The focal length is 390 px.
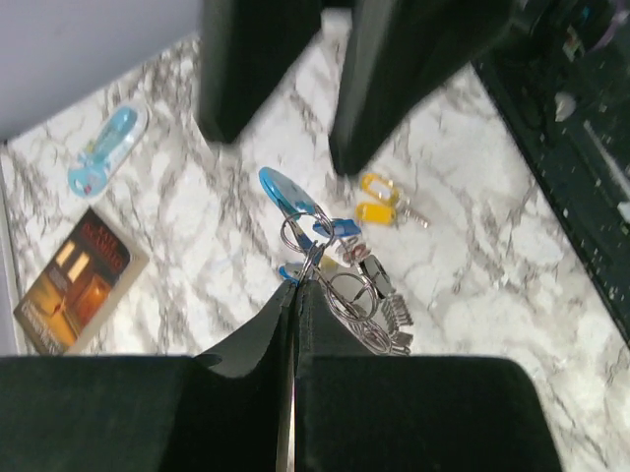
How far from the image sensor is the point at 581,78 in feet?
1.363

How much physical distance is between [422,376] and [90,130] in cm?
69.5

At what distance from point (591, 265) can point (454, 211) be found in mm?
144

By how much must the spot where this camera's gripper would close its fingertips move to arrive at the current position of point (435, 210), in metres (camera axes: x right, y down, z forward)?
(0.140, -0.053, 0.289)

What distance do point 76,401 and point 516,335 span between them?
0.436m

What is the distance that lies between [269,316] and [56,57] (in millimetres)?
675

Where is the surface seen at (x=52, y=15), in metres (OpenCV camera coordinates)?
(-0.360, -0.306, 0.518)

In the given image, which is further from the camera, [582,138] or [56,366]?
[582,138]

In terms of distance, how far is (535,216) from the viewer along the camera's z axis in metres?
0.409

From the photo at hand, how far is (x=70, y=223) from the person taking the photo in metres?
0.576

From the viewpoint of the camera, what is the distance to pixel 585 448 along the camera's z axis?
36.5 centimetres

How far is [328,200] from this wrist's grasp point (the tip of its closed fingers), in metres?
0.332

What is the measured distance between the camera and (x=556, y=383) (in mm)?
379

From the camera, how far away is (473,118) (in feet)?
1.454

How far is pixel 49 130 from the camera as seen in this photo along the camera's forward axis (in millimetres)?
619

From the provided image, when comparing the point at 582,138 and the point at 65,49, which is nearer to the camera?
the point at 582,138

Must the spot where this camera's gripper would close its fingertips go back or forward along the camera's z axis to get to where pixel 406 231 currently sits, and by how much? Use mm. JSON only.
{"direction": "forward", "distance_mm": 294}

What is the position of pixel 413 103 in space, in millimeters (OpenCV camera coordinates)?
(26, -38, 106)

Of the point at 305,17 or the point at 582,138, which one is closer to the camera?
the point at 305,17

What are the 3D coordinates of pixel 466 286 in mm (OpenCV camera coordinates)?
(159, 49, 416)

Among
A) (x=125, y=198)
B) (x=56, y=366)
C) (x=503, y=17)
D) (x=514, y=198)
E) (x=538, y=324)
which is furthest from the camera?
(x=125, y=198)

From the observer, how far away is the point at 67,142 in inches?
23.79

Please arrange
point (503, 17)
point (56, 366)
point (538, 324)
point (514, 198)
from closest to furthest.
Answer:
point (56, 366) < point (503, 17) < point (538, 324) < point (514, 198)

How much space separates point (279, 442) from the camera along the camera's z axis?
7.0 cm

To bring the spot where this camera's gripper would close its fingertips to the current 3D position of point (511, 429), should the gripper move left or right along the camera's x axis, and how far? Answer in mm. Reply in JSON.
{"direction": "right", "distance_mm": 22}

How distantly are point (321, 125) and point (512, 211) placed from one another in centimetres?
24.9

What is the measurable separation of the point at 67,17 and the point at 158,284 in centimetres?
39.1
